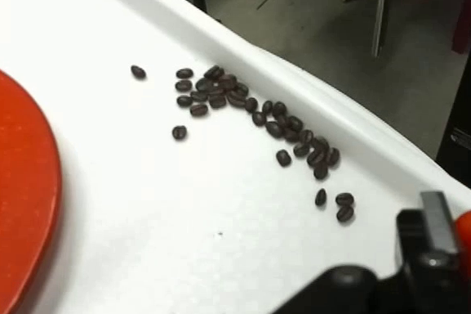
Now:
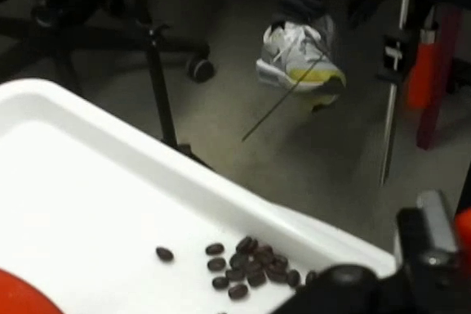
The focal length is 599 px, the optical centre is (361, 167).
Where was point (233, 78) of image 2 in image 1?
out of view
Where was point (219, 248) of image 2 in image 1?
[189, 72]
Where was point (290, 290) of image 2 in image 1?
[247, 115]
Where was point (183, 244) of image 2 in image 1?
[157, 68]
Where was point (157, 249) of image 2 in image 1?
[132, 67]
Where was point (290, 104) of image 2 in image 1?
out of view
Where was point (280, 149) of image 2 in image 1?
[314, 39]
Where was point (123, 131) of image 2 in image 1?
out of view
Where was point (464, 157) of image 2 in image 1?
out of view
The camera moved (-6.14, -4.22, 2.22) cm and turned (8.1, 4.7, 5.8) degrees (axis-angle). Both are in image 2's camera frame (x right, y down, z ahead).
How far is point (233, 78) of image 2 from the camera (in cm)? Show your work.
In image 1: out of view, so can't triangulate
Depth by eye ≈ 166.4 cm
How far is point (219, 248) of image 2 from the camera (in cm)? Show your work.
In image 1: (189, 72)
Lens distortion: small
Without the rotation = (189, 72) rotated by (-8.1, -4.7, -5.8) degrees = (132, 177)
Disparity in x = 132 − 219 = -87 px
Pixels from centre = 132 − 361 = -229 px
Depth = (focal length × move right − pixels from centre × move ahead) ÷ disparity = (599 × (-6.14) − (-229) × 2.22) ÷ (-87) = (-3677.86 − (-508.38)) ÷ (-87) = -3169.48 ÷ (-87) = 36.4 cm
